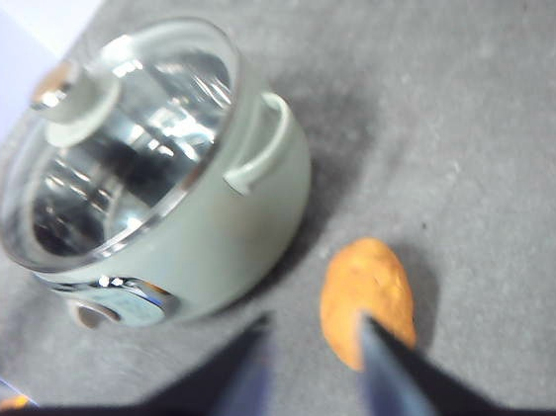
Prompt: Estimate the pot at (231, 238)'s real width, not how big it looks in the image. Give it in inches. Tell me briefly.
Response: For the pot at (231, 238), the width is 8.5in.

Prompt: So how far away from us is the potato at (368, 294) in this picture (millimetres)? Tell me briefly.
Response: Relative to the camera, the potato at (368, 294) sits at a depth of 286mm.

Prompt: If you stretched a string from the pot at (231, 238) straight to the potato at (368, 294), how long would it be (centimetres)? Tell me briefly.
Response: The straight-line distance between the pot at (231, 238) and the potato at (368, 294) is 10.9cm.

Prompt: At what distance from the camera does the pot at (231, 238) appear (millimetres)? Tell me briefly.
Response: The z-distance from the camera to the pot at (231, 238) is 325mm.

